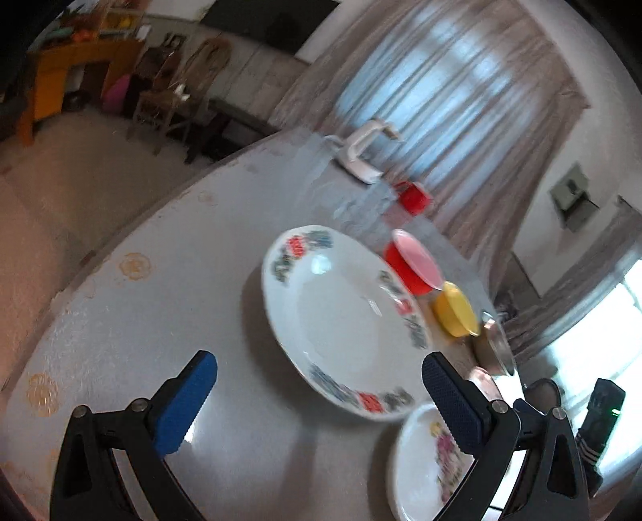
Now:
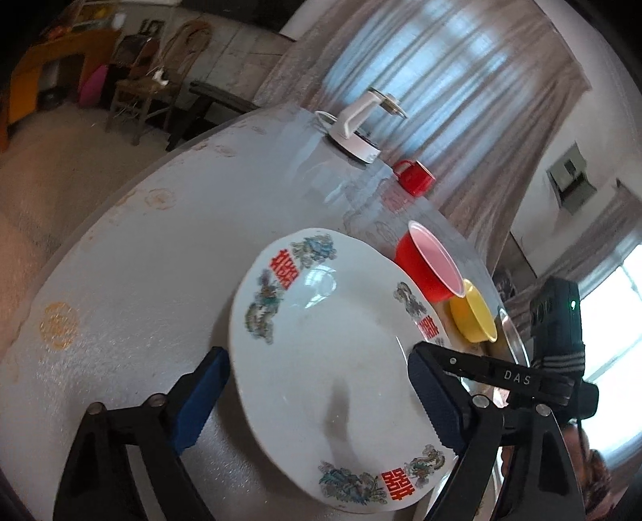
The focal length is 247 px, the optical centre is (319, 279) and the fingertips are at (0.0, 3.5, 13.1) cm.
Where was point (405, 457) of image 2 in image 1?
[378, 388]
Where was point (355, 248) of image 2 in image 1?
[348, 242]
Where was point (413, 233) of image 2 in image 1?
[399, 238]
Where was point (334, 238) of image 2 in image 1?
[332, 234]
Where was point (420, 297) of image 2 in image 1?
[399, 284]
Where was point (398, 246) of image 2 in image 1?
[387, 248]
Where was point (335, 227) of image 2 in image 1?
[334, 227]
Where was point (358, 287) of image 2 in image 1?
[350, 272]
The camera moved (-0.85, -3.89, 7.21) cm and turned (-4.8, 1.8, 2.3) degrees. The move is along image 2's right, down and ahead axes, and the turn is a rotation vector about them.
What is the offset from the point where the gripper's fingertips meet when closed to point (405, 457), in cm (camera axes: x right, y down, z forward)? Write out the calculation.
Match in image 1: (378, 388)
Lens distortion: too large to triangulate
Depth ≈ 12.7 cm
Right of the camera ≈ 5.8 cm
Down from the camera ≈ 12.0 cm
Offset = (right, down, depth) - fingertips = (5.8, 12.0, 12.7) - (0.0, 3.5, 13.1) = (5.8, 8.5, -0.4) cm
Between the fingers? no
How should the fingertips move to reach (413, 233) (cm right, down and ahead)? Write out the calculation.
Match in image 1: (399, 238)
Lens distortion: too large to triangulate
Depth ≈ 31.4 cm
Right of the camera ≈ 12.8 cm
Down from the camera ≈ -6.2 cm
Offset = (right, down, depth) - fingertips = (12.8, -6.2, 31.4) - (0.0, 3.5, 13.1) = (12.8, -9.7, 18.3) cm
Between the fingers? no
